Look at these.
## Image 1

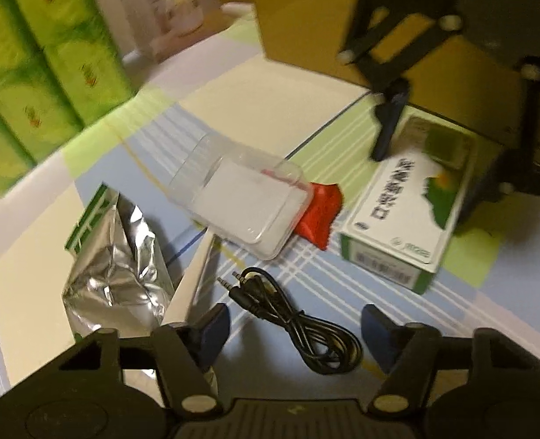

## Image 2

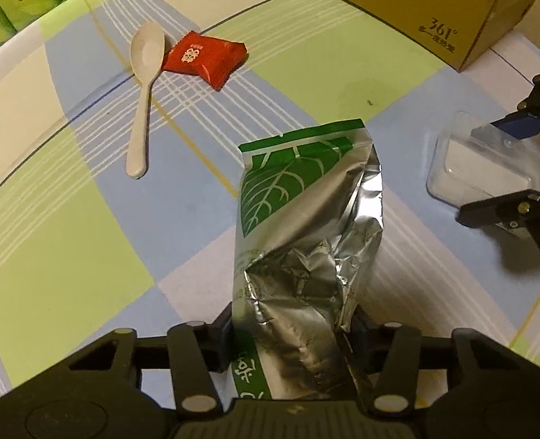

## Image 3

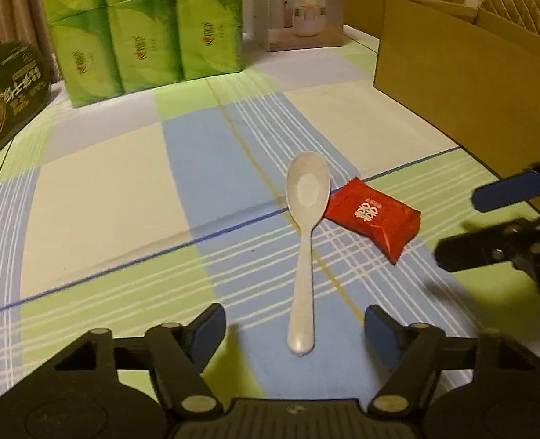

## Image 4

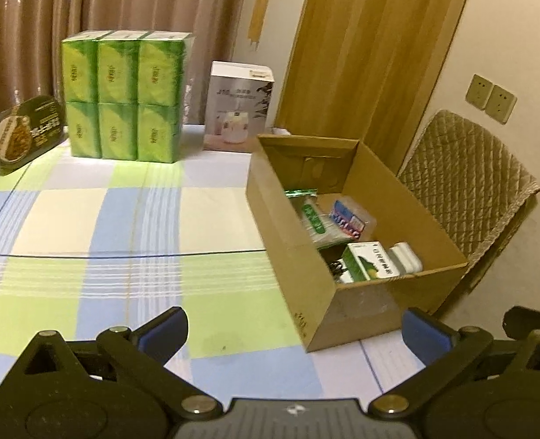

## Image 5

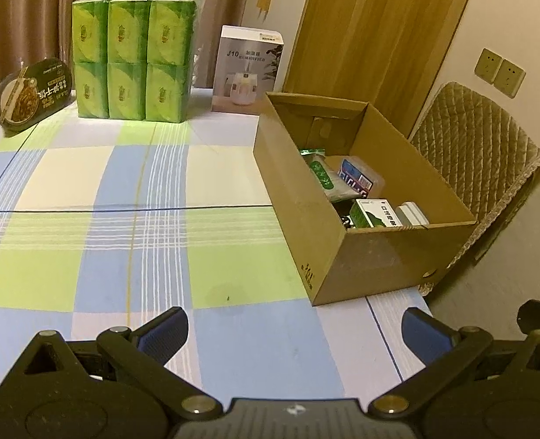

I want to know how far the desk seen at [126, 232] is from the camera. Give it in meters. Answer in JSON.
{"value_m": 0.41}
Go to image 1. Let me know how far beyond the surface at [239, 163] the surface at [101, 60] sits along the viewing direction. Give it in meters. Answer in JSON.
{"value_m": 0.09}
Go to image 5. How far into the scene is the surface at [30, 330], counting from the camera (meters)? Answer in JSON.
{"value_m": 0.27}
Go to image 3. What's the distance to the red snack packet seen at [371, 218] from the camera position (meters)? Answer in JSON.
{"value_m": 0.21}
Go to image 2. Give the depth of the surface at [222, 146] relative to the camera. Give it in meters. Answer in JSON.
{"value_m": 0.21}
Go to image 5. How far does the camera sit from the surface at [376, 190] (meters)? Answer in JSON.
{"value_m": 0.51}
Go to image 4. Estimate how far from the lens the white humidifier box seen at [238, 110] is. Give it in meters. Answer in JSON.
{"value_m": 0.65}
